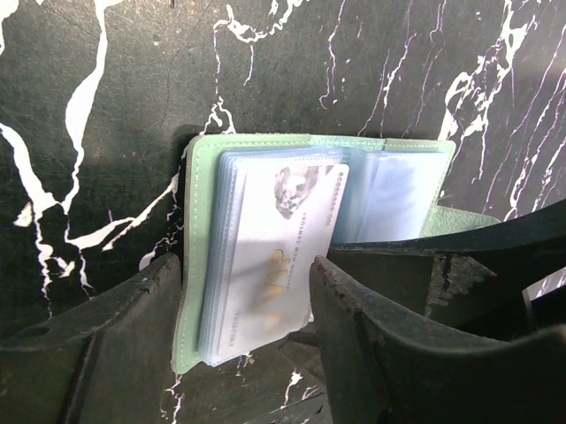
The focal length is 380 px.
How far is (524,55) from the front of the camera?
0.247 m

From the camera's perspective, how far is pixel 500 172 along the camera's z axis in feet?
0.962

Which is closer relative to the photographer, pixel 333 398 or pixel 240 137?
pixel 333 398

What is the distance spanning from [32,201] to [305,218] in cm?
10.2

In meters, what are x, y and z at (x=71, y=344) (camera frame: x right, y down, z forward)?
(-0.035, 0.022, 0.059)

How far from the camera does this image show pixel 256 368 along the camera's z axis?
208mm

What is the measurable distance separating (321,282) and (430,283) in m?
0.072

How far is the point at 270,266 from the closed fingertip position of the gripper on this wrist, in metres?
0.018

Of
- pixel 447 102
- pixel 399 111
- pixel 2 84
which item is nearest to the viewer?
pixel 2 84

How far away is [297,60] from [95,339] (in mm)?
120

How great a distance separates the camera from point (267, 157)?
0.461 ft

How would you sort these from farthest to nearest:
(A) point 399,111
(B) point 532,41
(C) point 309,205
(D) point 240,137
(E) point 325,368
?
(B) point 532,41, (A) point 399,111, (C) point 309,205, (D) point 240,137, (E) point 325,368

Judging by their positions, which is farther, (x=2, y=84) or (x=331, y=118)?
(x=331, y=118)

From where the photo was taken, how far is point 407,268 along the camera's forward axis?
17.4 cm

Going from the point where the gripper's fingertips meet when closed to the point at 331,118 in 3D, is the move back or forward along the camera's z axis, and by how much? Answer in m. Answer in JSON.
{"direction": "forward", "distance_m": 0.020}

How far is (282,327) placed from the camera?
0.184m

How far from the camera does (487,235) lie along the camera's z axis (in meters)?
0.167

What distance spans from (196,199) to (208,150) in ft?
0.059

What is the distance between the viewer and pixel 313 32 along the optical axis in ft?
0.480

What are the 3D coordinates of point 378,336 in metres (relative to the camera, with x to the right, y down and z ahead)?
(0.018, 0.024, 0.074)

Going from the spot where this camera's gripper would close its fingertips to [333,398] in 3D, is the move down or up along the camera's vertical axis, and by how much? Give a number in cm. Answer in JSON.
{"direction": "down", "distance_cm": 3.4}

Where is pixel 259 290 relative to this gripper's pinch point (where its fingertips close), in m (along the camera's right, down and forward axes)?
(0.006, 0.015, 0.016)

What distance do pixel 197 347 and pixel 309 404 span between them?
0.136 metres

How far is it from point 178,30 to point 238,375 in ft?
0.547

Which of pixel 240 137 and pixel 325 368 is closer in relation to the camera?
pixel 325 368

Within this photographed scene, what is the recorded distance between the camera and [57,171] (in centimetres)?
10.9

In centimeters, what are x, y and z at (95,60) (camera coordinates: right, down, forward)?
(-5.3, -4.3, 10.4)
